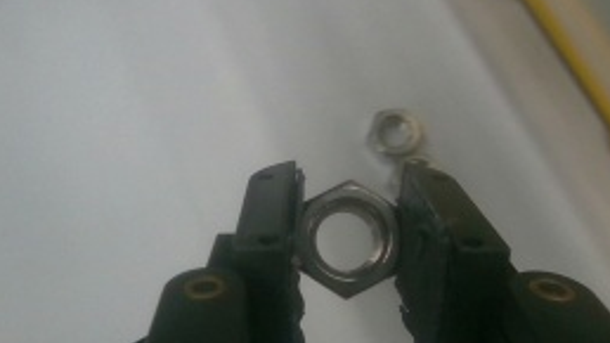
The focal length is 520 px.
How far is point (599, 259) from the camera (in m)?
0.21
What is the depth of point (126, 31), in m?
0.25
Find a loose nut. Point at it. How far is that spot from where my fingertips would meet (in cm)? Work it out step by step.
Where the fingertips would meet: at (337, 209), depth ≈ 11.2 cm
Loose nut: at (396, 131), depth ≈ 22.7 cm
Ahead = object depth − fingertip depth = 22.7 − 11.2 = 11.5 cm
Right of the fingertips ≈ 3.5 cm
Down from the fingertips ≈ -2.8 cm
Total distance = √(ahead² + right² + down²) = √(11.5² + 3.5² + (-2.8)²) = 12.3 cm
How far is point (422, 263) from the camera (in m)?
0.08
